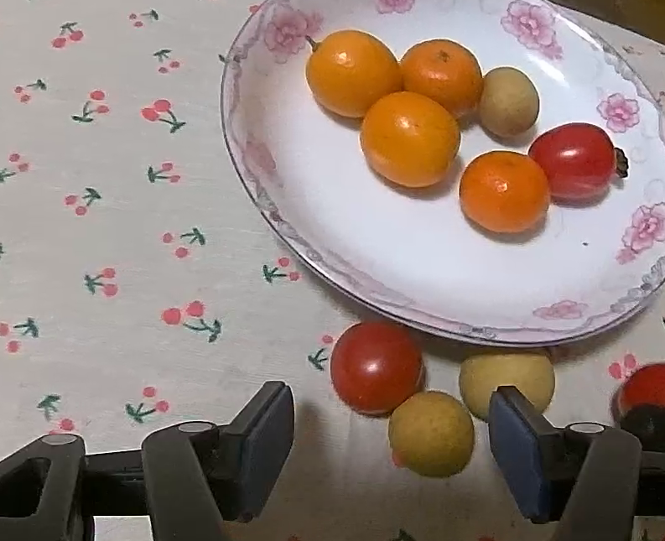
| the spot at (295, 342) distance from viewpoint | 204 mm |
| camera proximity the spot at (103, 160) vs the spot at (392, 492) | the spot at (392, 492) |
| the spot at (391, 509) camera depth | 184 mm |
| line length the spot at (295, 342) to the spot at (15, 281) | 98 mm |
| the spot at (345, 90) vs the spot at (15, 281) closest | the spot at (15, 281) |
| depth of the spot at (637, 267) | 208 mm |
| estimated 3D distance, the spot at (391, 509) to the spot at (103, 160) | 160 mm |
